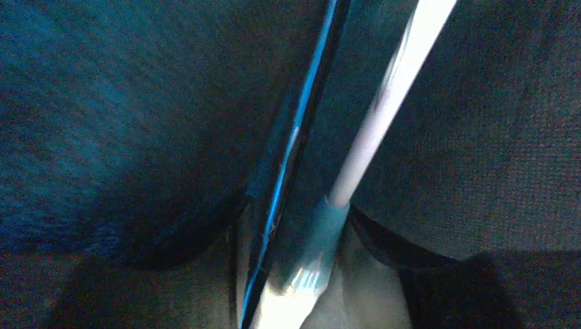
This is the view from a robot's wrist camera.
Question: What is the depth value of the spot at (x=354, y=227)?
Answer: 10.3 centimetres

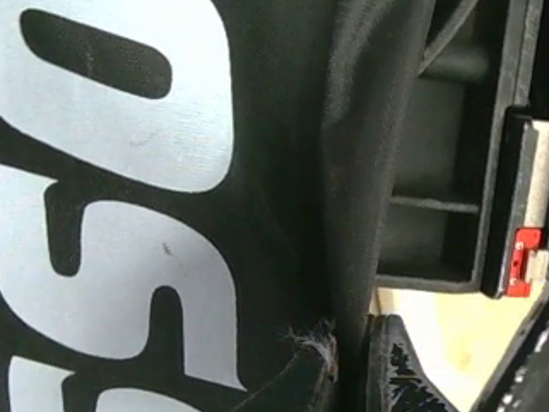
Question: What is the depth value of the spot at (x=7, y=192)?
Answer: 18.3 centimetres

